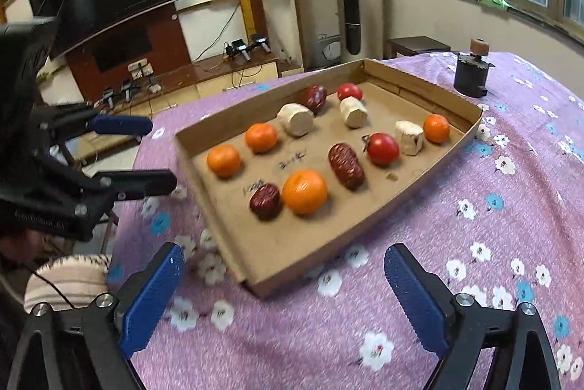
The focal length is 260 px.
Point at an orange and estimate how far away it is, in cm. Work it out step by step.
Position in the image: (305, 190)
Edge pixels: (289, 207), (320, 176)
Span in pixels = √((320 - 289)² + (207 - 176)²) = 44 px
Actual span ≈ 3.5 cm
Depth = focal length × actual span / span in pixels = 260 × 3.5 / 44 = 20.7 cm
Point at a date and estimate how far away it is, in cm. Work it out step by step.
Position in the image: (343, 160)
Edge pixels: (335, 144), (357, 188)
Span in pixels = √((357 - 335)² + (188 - 144)²) = 49 px
Actual span ≈ 4.5 cm
Depth = focal length × actual span / span in pixels = 260 × 4.5 / 49 = 23.9 cm
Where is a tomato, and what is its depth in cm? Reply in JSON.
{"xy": [381, 146], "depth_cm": 23.0}
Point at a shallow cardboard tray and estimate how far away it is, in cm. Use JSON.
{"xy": [265, 255], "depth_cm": 19.4}
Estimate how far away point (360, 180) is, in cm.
21.8
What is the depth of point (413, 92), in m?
0.315
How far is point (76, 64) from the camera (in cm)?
153.4
